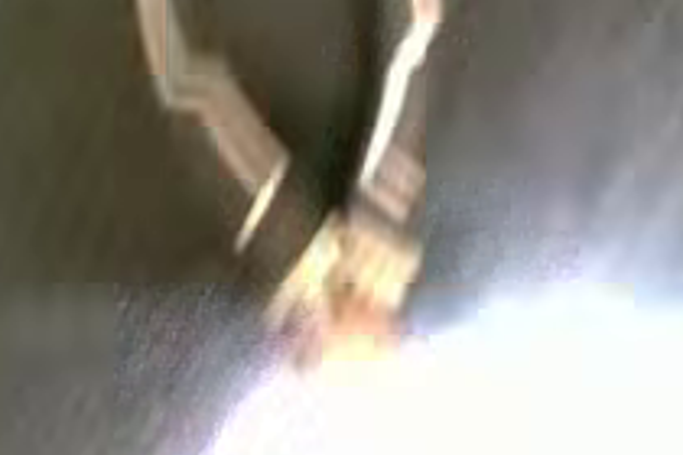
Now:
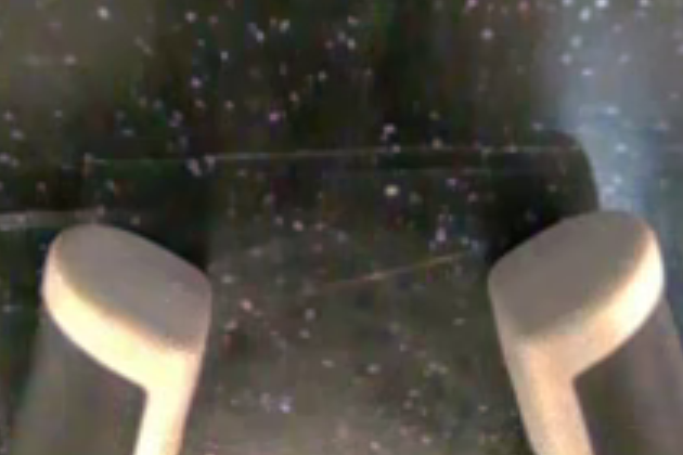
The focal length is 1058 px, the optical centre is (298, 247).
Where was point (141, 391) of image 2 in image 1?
out of view
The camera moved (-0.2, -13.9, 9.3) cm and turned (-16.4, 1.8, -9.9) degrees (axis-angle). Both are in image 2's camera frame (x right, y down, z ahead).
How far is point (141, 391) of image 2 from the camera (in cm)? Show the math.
Same point in image 1: out of view, so can't triangulate
Depth by eye ~ 7.4 cm
